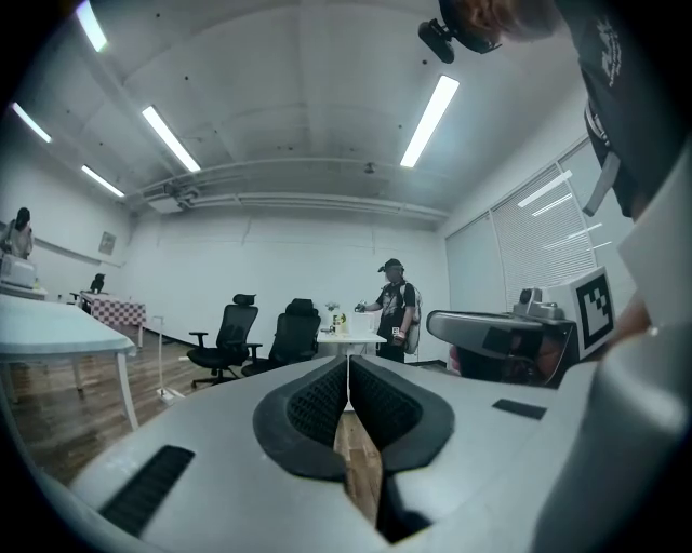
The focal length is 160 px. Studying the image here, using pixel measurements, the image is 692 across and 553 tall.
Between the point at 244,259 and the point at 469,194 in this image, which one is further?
the point at 244,259

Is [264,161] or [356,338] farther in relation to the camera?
[264,161]

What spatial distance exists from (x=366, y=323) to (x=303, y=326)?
0.71 m

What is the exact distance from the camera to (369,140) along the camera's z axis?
7.463 feet

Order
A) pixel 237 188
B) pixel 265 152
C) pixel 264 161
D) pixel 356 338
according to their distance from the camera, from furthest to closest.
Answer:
1. pixel 237 188
2. pixel 265 152
3. pixel 264 161
4. pixel 356 338

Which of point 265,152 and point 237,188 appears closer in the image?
point 265,152

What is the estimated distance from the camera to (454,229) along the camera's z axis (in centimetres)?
246.5

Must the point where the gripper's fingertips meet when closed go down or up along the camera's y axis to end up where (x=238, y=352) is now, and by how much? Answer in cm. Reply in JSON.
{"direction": "down", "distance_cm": 72.8}

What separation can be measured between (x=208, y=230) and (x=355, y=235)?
9.973 feet

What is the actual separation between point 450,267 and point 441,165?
72.39 inches

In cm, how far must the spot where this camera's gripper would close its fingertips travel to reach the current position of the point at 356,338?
137.5

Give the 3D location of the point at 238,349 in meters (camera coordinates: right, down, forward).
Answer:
(-1.082, 0.742, 1.374)

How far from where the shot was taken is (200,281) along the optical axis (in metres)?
2.51

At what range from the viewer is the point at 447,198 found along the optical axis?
264.2cm

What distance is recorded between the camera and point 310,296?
2.65 m

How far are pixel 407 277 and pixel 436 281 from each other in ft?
1.99

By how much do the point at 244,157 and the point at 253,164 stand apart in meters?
0.30

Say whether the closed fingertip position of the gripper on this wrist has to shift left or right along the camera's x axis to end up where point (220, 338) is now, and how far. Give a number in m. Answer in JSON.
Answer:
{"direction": "left", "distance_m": 1.510}

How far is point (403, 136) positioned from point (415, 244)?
1.95 meters

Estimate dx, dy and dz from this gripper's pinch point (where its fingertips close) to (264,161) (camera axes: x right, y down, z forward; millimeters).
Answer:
(-1161, -1662, 1759)

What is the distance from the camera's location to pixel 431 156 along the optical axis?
2.24 meters

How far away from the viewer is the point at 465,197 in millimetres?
2217

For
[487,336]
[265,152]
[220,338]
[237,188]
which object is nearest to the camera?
[487,336]

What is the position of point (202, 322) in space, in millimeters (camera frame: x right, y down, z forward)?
(-2657, 869, 2372)

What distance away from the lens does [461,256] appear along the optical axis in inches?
93.43

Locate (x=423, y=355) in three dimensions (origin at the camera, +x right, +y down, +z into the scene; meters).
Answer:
(1.359, 1.427, 2.558)

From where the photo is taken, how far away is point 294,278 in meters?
2.69
